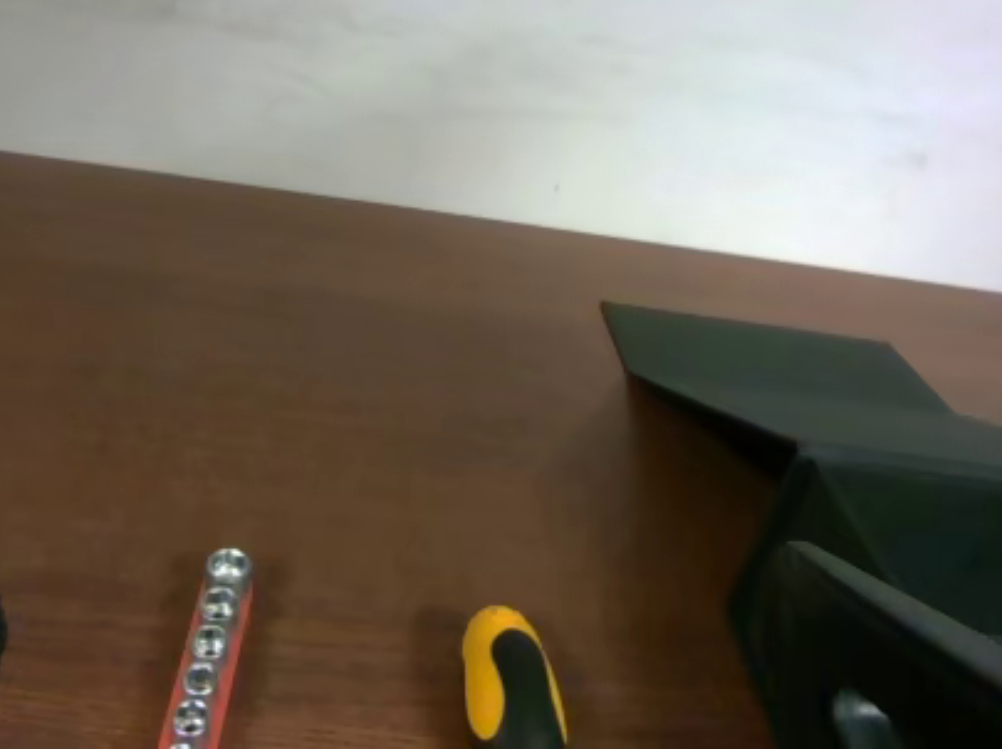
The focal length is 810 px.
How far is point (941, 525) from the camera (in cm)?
29.2
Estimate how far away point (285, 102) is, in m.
0.594
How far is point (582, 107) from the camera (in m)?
0.595
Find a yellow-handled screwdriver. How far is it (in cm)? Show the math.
Location: (513, 688)
Edges: (465, 681), (554, 675)
Apparent size = √((554 − 465)² + (681 − 675)²) = 89 px
Actual size ≈ 2.8 cm
Depth = focal length × actual size ÷ apparent size = 810 × 2.8 ÷ 89 = 25.5 cm
